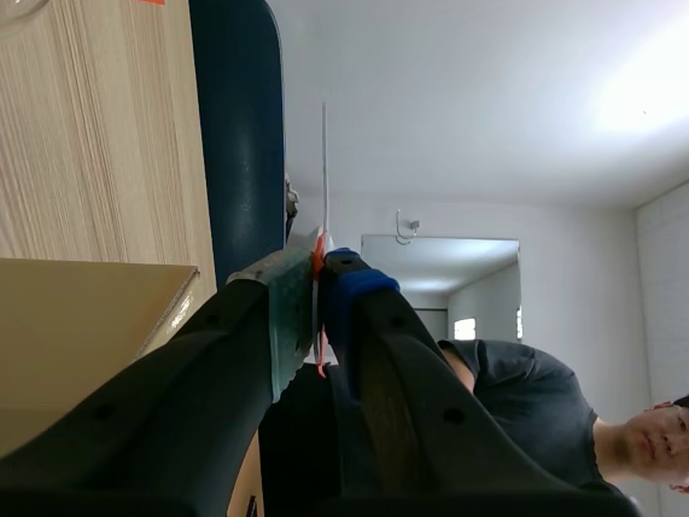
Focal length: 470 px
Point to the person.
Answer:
x=514, y=390
